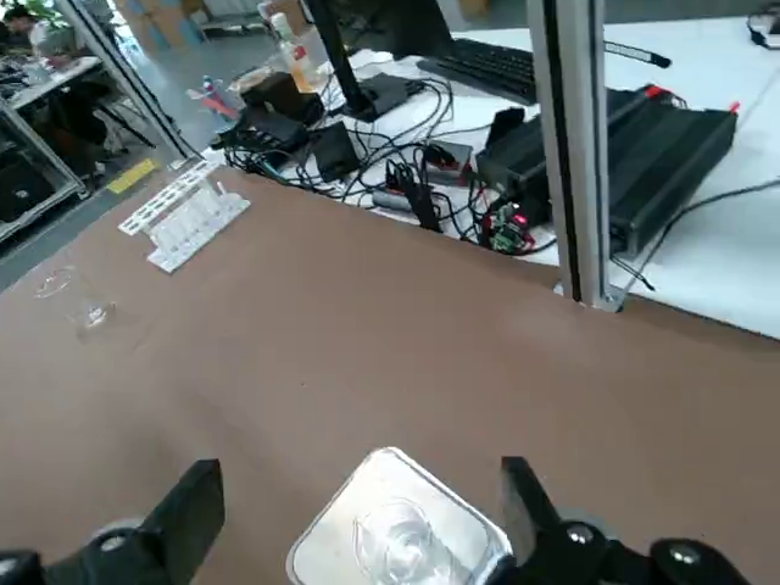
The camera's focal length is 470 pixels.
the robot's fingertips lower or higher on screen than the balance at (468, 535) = higher
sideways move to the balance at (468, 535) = right by 7.1 cm
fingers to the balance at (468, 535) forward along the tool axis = 21.4 cm
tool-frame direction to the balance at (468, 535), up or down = down
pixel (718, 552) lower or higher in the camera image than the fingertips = lower
